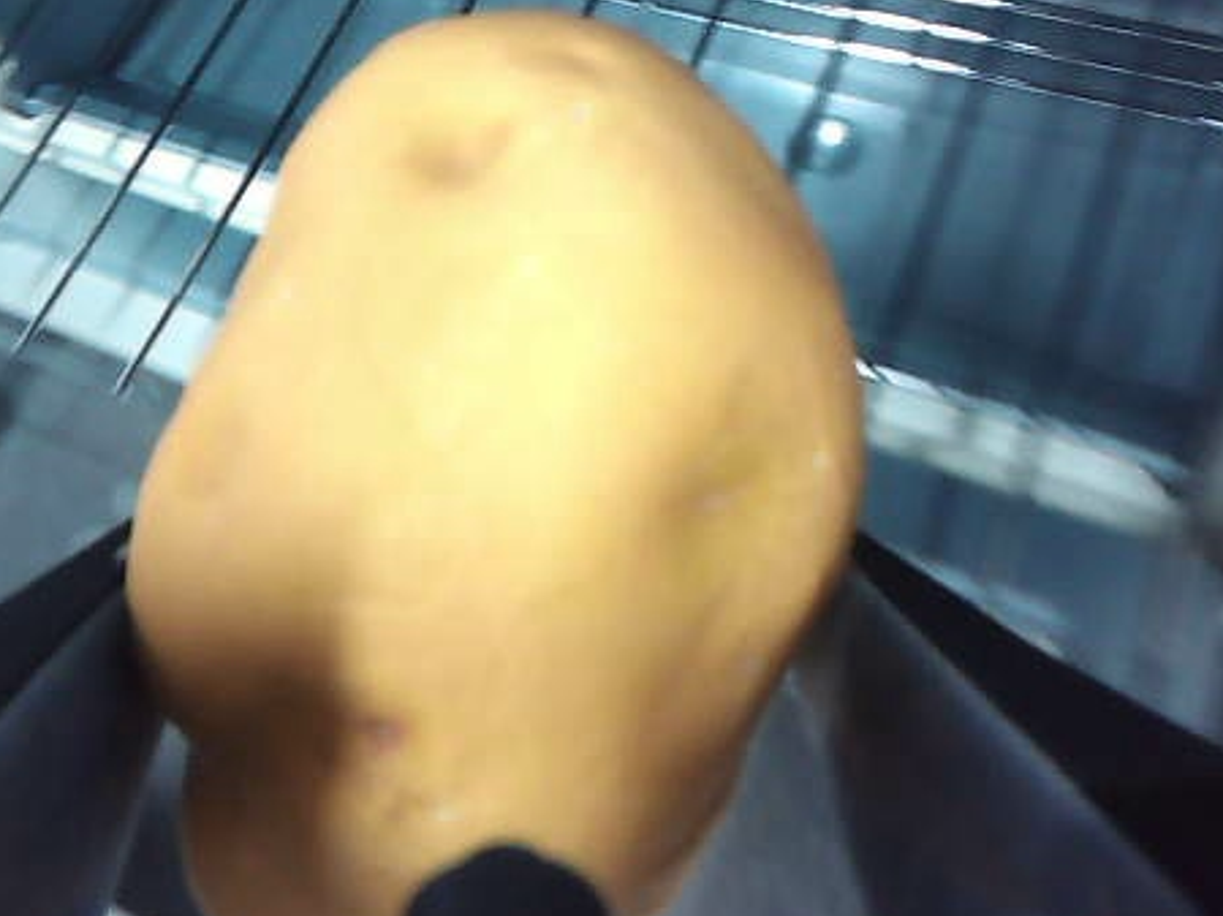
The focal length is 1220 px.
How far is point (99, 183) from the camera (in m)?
0.288
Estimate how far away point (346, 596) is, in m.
0.083
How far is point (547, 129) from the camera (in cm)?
9.0
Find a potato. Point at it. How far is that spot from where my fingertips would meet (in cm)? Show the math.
Where the fingertips would meet: pixel (485, 531), depth: about 13.4 cm
Potato: pixel (498, 501), depth: about 8.1 cm
Ahead = object depth - fingertip depth = 8.1 - 13.4 = -5.3 cm
Right of the fingertips: about 0.1 cm
Down from the fingertips: about -1.2 cm
Distance = sqrt(ahead^2 + right^2 + down^2) = sqrt((-5.3)^2 + 0.1^2 + (-1.2)^2) = 5.4 cm
